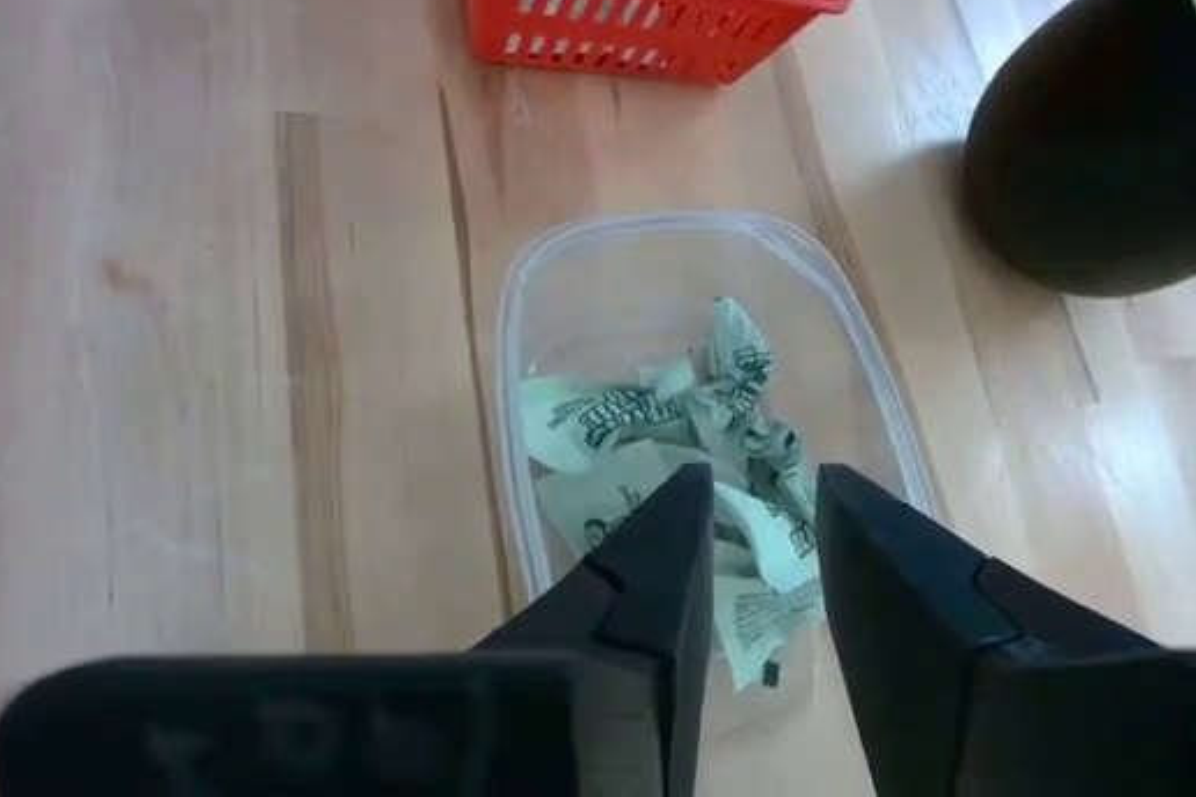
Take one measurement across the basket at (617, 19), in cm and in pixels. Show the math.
Physical size ≈ 9.7 cm
Edge pixels: (469, 23), (805, 23)
Size in pixels = 805 - 469 = 336 px
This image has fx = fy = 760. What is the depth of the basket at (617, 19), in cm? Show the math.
Distance from the camera = focal length * physical size / size in pixels = 760 * 9.7 / 336 = 21.9 cm
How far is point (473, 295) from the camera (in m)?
0.208
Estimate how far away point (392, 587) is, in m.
0.178
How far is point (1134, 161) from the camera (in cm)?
22.3
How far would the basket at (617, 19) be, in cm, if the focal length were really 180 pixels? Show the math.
Distance from the camera = focal length * physical size / size in pixels = 180 * 9.7 / 336 = 5.2 cm
